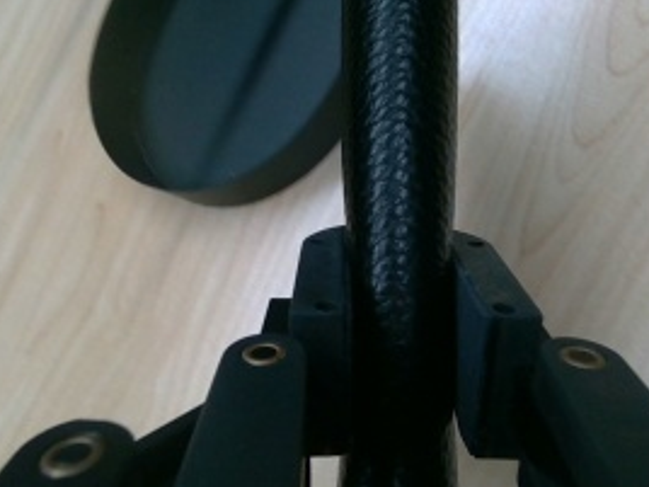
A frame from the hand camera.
<question>I'd like to know which is nearer the camera: point (x=483, y=127) or point (x=274, y=10). Use a full sentence.</question>
<answer>Comparing point (x=483, y=127) and point (x=274, y=10), the smaller distance from the camera belongs to point (x=483, y=127).</answer>
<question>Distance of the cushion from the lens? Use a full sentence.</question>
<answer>This image doesn't seem to have a cushion in it.</answer>
<question>please estimate depth for point (x=424, y=88)
Use a full sentence.</question>
<answer>Point (x=424, y=88) sits 9.1 cm from the camera.</answer>
<question>Give me the range from the camera to the black rod. Use a full sentence.</question>
<answer>The distance between the lens and the black rod is 9.1 cm.</answer>
